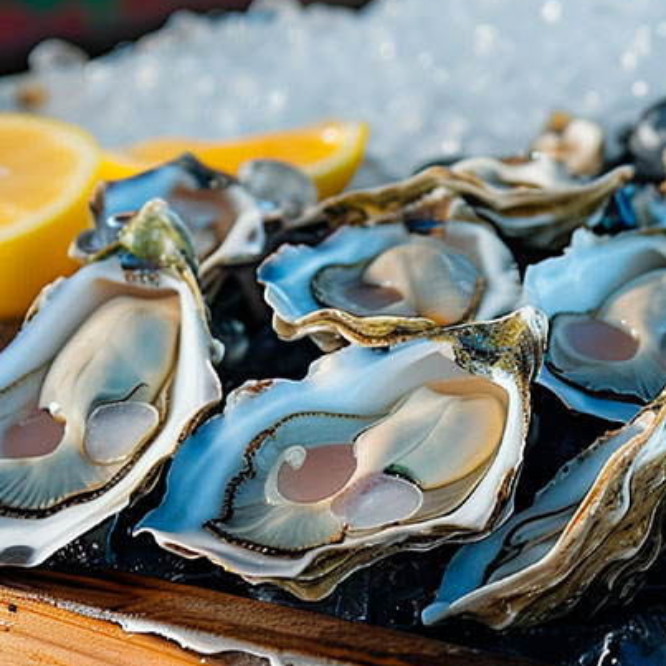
Seen from the camera, the spot at x=351, y=101 lies at a depth of 97.0 centimetres.
Along the camera's viewing axis, the oyster at x=357, y=458 is 73.7 centimetres out.
The nearer to the camera, of the spot at x=9, y=556 and the spot at x=128, y=124, is the spot at x=9, y=556.
